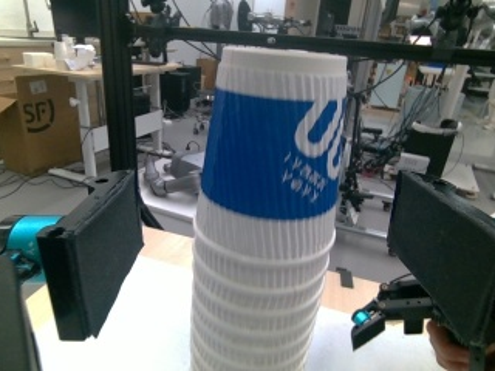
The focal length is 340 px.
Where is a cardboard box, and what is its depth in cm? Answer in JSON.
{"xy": [36, 118], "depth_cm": 215.3}
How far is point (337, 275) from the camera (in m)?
0.599
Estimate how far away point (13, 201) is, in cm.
192.3
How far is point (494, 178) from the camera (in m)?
2.833
